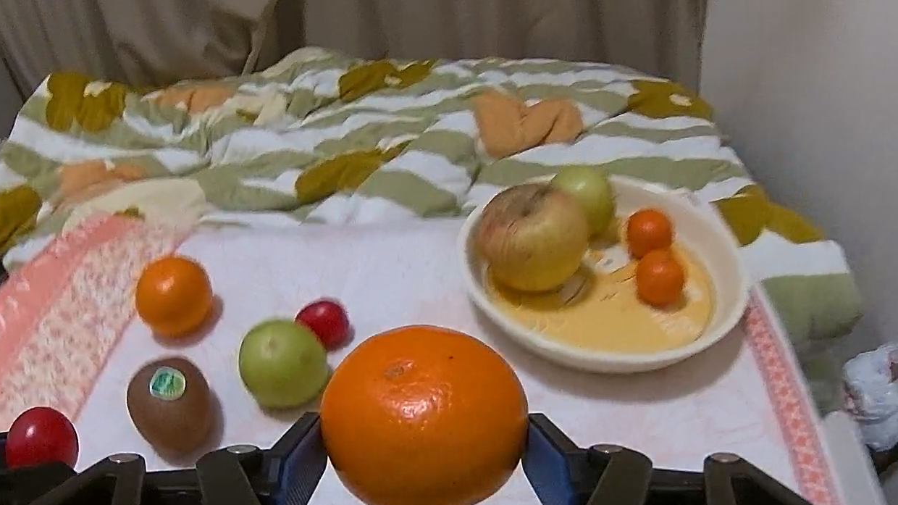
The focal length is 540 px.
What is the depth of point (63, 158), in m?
1.02
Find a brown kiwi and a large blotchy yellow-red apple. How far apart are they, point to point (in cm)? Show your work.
Brown kiwi: at (169, 403), depth: about 27.4 cm
Large blotchy yellow-red apple: at (534, 243), depth: about 32.2 cm
Offset in the image plane: about 22.7 cm
Depth offset = 32.2 - 27.4 = 4.8 cm
Total distance = sqrt(offset in the image plane^2 + depth offset^2) = sqrt(22.7^2 + 4.8^2) = 23.2 cm
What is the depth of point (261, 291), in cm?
39.6
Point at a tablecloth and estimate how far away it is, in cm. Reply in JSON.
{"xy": [414, 277], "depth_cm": 39.2}
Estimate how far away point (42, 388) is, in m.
0.34
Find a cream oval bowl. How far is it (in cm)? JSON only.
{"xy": [728, 311], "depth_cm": 30.4}
